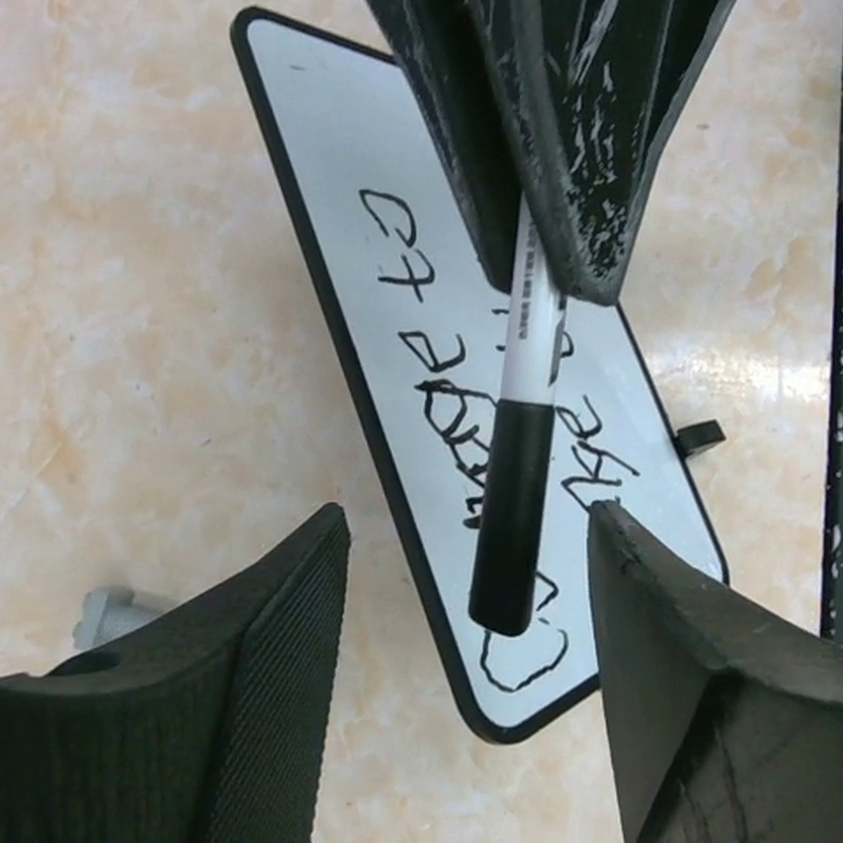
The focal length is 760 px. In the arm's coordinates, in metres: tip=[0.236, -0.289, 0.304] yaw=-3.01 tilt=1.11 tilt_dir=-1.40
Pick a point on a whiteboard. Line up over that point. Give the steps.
Whiteboard: at (411, 306)
Going straight down, the gripper lands at: (469, 520)
Gap right in the image ≈ -0.033 m
Gap up in the image ≈ 0.099 m
Image right, in the arm's axes = (cos(yaw), sin(yaw)) = (cos(-3.01), sin(-3.01)) = (-0.991, -0.131)
Image up, in the arm's axes = (-sin(yaw), cos(yaw)) = (0.131, -0.991)
Move = gap right * image right + gap up * image up = -0.033 * (-0.991, -0.131) + 0.099 * (0.131, -0.991) = (0.046, -0.094) m
Target = tip + move = (0.236, -0.289) + (0.046, -0.094) = (0.282, -0.383) m
Length of the move = sqrt(0.046^2 + (-0.094)^2) = 0.105 m
Lined up to begin with (within 0.02 m)? 0.105 >= 0.02, so no
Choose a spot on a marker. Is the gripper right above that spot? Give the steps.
Marker: at (501, 601)
Going straight down, the gripper lands at: (469, 520)
Gap right in the image ≈ 0.007 m
Gap up in the image ≈ -0.016 m
Image right, in the arm's axes = (cos(yaw), sin(yaw)) = (cos(-3.01), sin(-3.01)) = (-0.991, -0.131)
Image up, in the arm's axes = (-sin(yaw), cos(yaw)) = (0.131, -0.991)
Move = gap right * image right + gap up * image up = 0.007 * (-0.991, -0.131) + (-0.016) * (0.131, -0.991) = (-0.009, 0.015) m
Target = tip + move = (0.236, -0.289) + (-0.009, 0.015) = (0.227, -0.274) m
Length of the move = sqrt((-0.009)^2 + 0.015^2) = 0.017 m
Lined up (within 0.02 m)? 0.017 < 0.02, so yes
